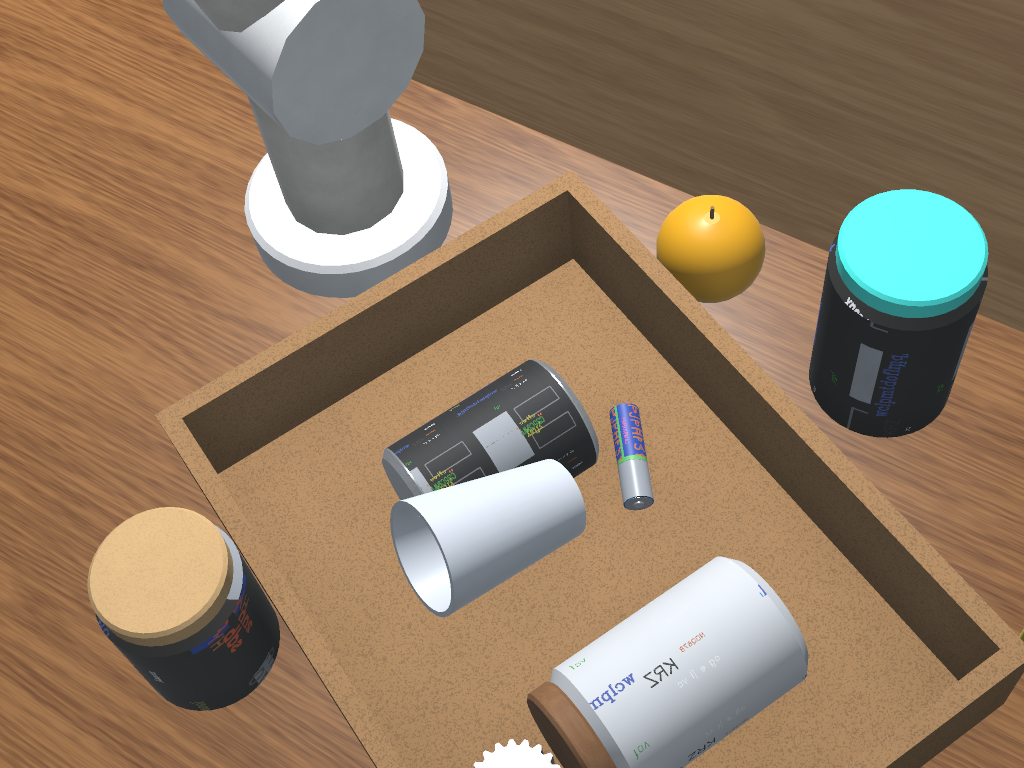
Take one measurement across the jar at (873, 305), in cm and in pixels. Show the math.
Physical size ≈ 8.4 cm
Edges: (823, 288), (968, 337)
Apparent size = √((968 - 823)² + (337 - 288)²) = 153 px
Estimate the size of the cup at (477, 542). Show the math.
Physical size ≈ 10.5 cm
Edges: (401, 564), (585, 512)
Apparent size = √((585 - 401)² + (564 - 512)²) = 191 px
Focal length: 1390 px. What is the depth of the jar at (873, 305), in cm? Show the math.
Distance = focal length · physical size / apparent size = 1390 · 8.4 / 153 = 76.3 cm
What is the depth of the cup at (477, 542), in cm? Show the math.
Distance = focal length · physical size / apparent size = 1390 · 10.5 / 191 = 76.4 cm
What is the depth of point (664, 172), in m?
1.33
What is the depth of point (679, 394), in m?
0.87
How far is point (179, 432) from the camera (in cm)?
80.7
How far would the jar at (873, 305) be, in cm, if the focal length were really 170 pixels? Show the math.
Distance = focal length · physical size / apparent size = 170 · 8.4 / 153 = 9.3 cm
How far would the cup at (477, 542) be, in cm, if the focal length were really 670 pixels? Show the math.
Distance = focal length · physical size / apparent size = 670 · 10.5 / 191 = 36.8 cm
